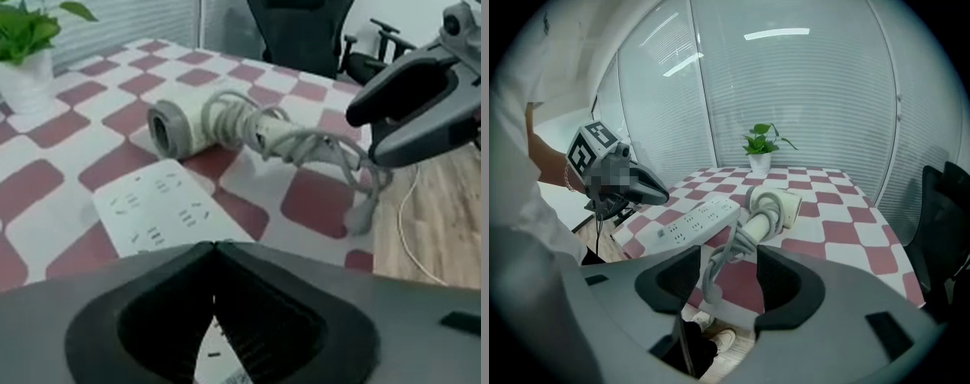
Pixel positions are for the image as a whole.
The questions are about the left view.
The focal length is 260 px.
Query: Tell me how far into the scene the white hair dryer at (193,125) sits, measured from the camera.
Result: Roughly 10.1 inches
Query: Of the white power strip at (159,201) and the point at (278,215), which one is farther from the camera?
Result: The point at (278,215)
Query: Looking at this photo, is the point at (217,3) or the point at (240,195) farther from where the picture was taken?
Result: The point at (217,3)
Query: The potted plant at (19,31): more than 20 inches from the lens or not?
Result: Nope
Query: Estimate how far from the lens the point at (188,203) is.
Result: Roughly 8.6 inches
